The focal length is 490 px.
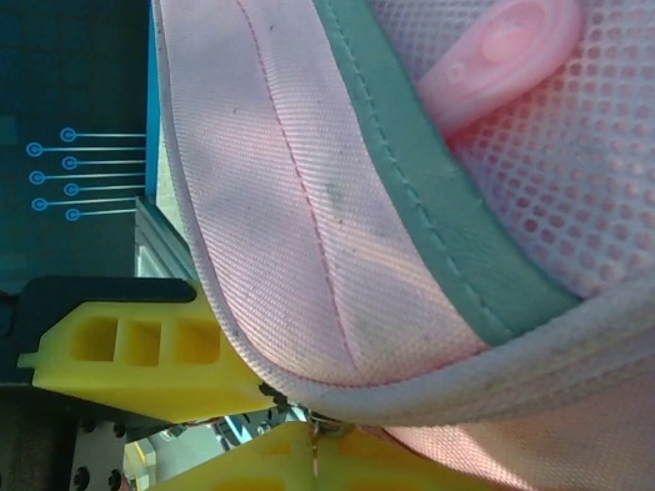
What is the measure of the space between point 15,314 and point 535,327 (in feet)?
0.353

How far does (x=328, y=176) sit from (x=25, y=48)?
60.9 centimetres

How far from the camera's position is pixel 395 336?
0.233 feet

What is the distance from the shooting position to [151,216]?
0.647 metres

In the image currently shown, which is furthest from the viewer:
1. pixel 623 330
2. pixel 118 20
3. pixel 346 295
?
pixel 118 20

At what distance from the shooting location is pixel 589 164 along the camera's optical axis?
0.064 m

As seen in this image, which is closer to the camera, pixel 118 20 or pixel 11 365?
pixel 11 365

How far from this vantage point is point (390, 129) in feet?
0.252

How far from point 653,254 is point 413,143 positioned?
0.113ft

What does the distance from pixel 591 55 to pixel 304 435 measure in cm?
7.0

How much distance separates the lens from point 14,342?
0.342 feet

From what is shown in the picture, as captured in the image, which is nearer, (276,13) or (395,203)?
(395,203)

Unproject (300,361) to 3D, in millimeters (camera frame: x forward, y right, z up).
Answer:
(80, -4, -19)

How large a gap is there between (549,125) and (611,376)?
34 millimetres

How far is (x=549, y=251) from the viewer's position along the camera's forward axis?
64mm

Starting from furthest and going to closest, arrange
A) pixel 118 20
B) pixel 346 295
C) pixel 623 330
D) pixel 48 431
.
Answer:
pixel 118 20 > pixel 48 431 > pixel 346 295 > pixel 623 330

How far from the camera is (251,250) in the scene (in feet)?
0.298

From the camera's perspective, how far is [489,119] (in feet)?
0.242

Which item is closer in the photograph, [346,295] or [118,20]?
[346,295]

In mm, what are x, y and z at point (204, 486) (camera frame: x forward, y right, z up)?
(66, -17, -34)

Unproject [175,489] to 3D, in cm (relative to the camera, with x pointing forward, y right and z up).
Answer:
(6.4, -2.1, -3.3)

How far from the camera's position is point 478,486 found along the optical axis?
65 millimetres

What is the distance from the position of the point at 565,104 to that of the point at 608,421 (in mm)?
43
